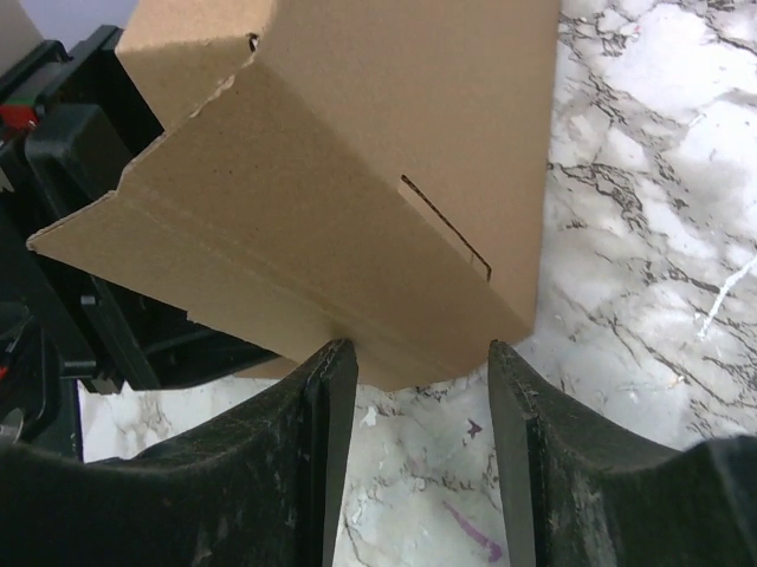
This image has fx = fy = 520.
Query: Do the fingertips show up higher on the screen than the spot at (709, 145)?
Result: No.
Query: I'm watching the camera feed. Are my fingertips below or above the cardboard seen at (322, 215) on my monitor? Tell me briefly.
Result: The fingertips appear below the cardboard seen at (322, 215) in the 2D image.
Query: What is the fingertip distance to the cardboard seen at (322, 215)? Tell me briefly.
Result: The separation between the fingertips and the cardboard seen at (322, 215) measures 55 millimeters.
